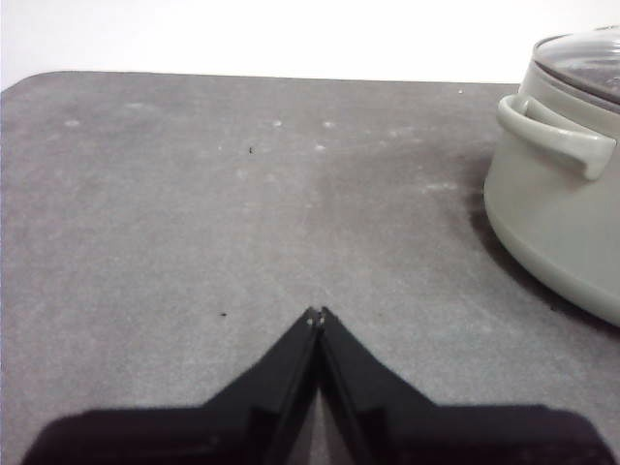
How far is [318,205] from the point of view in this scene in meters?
0.386

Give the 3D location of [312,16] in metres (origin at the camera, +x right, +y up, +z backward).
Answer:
(-0.007, 0.321, -0.656)

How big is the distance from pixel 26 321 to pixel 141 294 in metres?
0.065

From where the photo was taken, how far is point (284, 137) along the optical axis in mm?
506

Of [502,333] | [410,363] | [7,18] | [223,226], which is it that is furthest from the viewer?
[7,18]

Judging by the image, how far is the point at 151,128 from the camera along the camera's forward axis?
504 mm

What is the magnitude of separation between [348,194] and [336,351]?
1.024 ft

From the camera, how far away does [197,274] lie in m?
0.304

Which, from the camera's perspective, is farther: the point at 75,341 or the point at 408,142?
the point at 408,142

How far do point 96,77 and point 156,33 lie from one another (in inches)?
4.32

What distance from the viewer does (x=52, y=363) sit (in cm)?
23.8

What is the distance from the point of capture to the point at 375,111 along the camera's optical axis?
0.588m

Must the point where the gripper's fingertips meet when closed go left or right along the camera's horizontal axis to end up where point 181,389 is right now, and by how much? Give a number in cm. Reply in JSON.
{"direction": "left", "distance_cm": 7.0}

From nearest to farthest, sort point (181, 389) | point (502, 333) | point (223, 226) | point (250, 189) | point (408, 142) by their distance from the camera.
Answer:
point (181, 389), point (502, 333), point (223, 226), point (250, 189), point (408, 142)

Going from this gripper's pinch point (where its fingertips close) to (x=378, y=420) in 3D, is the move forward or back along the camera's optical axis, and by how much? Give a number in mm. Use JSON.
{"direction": "back", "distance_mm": 72}

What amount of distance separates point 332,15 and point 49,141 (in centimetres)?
42.6

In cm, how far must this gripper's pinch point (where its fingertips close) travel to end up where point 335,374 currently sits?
4.2

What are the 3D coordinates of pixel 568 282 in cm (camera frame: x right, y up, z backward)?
(15.2, -3.0, -26.8)

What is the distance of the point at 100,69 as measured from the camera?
2.228ft

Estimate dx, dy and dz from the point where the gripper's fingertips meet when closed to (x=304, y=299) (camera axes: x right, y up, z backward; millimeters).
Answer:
(-8, -17, -156)

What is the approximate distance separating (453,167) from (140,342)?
0.348m

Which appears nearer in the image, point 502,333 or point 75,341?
point 75,341

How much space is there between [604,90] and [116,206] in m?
0.349

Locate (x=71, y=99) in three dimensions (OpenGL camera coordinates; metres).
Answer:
(-0.317, 0.173, -0.569)

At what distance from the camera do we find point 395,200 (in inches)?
15.79

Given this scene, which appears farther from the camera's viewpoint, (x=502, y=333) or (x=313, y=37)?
(x=313, y=37)

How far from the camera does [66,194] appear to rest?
14.92 inches
